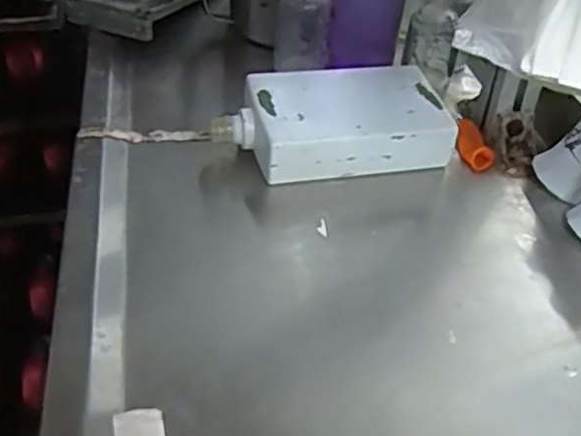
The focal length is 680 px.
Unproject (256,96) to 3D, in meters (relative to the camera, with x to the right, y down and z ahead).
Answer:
(-0.029, -0.107, 0.601)

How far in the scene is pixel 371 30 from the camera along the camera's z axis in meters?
0.729

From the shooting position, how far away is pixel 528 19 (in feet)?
1.372

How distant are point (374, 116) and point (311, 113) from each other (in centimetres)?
5.5

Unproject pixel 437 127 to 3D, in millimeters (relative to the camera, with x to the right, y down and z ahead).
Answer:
(130, -80, 592)

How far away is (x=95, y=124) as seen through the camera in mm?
614

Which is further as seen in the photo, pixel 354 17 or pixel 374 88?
pixel 354 17

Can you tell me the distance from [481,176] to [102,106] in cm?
36.1

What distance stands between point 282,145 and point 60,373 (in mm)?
244

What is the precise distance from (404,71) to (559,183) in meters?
0.183

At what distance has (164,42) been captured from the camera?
0.750 m

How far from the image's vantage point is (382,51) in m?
0.752

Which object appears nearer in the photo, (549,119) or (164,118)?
(549,119)

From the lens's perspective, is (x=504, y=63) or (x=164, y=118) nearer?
(x=504, y=63)

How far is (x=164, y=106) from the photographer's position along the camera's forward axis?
2.367 ft

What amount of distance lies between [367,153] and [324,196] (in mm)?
59

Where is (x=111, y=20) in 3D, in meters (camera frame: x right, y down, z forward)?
(-0.188, -0.209, 0.735)

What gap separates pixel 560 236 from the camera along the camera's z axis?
573 mm

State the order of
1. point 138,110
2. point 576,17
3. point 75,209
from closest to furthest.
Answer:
1. point 576,17
2. point 75,209
3. point 138,110

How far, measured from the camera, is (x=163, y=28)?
753mm

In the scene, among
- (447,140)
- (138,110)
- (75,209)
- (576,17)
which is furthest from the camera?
(138,110)

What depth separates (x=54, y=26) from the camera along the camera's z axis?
0.942 metres

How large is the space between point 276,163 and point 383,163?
3.81 inches
